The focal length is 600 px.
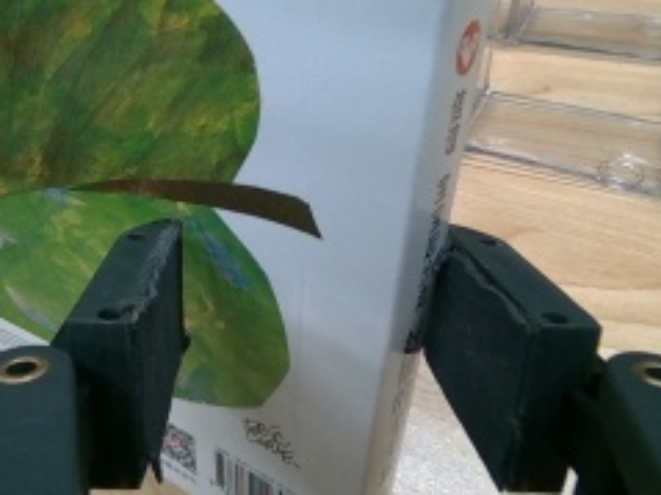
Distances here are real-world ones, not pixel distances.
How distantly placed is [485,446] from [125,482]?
48mm

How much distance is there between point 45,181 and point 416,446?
0.376 ft

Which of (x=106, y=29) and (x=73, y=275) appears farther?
(x=73, y=275)

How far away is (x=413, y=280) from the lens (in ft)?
0.281

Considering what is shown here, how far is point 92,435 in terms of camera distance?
0.067m

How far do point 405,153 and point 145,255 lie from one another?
0.039 meters

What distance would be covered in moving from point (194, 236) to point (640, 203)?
18.6 cm

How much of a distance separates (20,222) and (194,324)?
0.054m

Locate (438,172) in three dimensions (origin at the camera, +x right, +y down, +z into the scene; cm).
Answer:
(1.4, -1.0, 8.0)

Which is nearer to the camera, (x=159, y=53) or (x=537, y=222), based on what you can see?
(x=159, y=53)

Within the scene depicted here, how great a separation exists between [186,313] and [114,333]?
1.50 inches

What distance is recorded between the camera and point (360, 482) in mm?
100

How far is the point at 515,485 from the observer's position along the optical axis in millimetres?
80

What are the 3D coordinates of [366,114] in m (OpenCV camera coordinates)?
(0.004, -0.016, 0.075)

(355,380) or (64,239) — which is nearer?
(355,380)

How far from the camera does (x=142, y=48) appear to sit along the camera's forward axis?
8.5 cm

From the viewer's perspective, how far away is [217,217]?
9.1 cm

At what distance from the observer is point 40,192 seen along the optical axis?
11.5 centimetres

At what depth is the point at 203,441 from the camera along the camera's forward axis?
0.419 feet

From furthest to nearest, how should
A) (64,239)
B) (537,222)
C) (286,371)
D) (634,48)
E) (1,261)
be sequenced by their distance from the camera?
(634,48), (537,222), (1,261), (64,239), (286,371)

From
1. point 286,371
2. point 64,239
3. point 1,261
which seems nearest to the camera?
point 286,371

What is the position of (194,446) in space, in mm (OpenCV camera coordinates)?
(-31, 45, 132)

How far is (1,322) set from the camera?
0.159m
